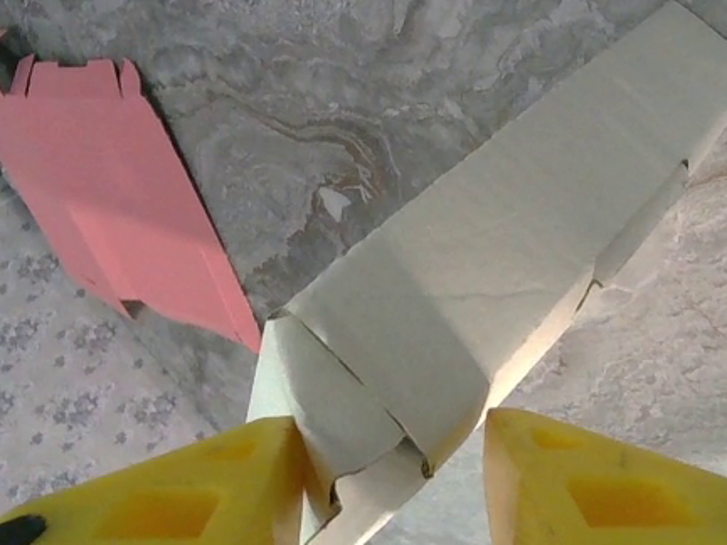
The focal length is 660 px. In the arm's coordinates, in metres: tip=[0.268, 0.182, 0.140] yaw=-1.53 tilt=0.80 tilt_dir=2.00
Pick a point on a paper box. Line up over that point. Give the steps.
Paper box: at (389, 359)
Where the gripper would land: (396, 444)
Offset right in the picture ≈ -0.007 m
Offset up in the picture ≈ 0.008 m
Picture right, in the arm's axes = (cos(yaw), sin(yaw)) = (cos(-1.53), sin(-1.53)) = (0.041, -0.999)
Picture up, in the arm's axes = (-sin(yaw), cos(yaw)) = (0.999, 0.041)
Move = offset right · picture right + offset up · picture up = -0.007 · (0.041, -0.999) + 0.008 · (0.999, 0.041) = (0.008, 0.007) m
Goal = tip + move = (0.268, 0.182) + (0.008, 0.007) = (0.276, 0.189) m
Distance to move = √(0.008² + 0.007²) = 0.011 m
Already lined up (within 0.02 m)? 0.011 < 0.02, so yes
